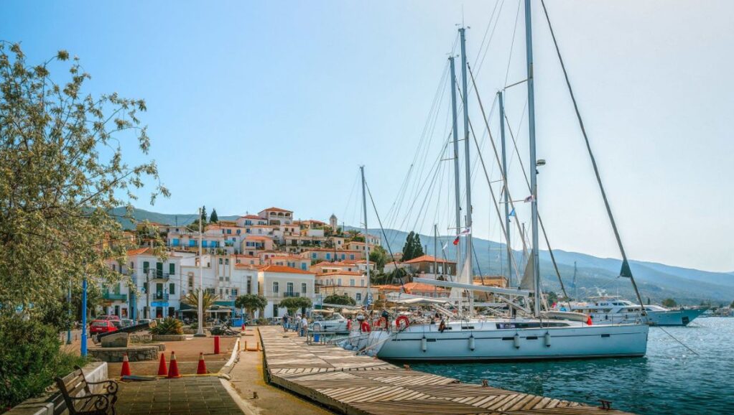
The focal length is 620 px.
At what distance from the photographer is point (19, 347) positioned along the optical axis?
11.6 m

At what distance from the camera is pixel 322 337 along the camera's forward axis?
41.3 meters

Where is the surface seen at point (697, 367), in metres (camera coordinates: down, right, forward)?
(8.75, 17.99, 33.77)

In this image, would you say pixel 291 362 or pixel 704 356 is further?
pixel 704 356

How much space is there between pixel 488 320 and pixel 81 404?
25947mm

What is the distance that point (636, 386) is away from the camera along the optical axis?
25.4 meters

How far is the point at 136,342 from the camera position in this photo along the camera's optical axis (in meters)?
31.6

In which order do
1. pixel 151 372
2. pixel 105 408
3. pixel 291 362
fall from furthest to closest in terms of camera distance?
pixel 291 362, pixel 151 372, pixel 105 408

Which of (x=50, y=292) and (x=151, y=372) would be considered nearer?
(x=50, y=292)

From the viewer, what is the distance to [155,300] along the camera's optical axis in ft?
261

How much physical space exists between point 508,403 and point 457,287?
70.2 feet

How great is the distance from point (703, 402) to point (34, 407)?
2171 centimetres

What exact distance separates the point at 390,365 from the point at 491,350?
12.0 m

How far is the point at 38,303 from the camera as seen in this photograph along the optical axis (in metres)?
13.3

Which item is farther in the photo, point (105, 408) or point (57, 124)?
point (57, 124)

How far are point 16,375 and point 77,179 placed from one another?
413cm

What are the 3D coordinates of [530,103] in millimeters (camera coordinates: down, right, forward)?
(-5557, 8693, 32971)

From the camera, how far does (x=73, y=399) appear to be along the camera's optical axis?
10959mm

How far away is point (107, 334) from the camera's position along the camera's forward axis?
25670 millimetres

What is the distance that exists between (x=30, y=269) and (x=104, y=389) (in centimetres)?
379

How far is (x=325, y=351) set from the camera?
27.9 m

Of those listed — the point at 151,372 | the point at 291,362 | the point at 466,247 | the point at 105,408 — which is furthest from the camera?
the point at 466,247

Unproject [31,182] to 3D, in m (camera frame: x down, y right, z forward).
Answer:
(-0.48, -6.56, 12.13)
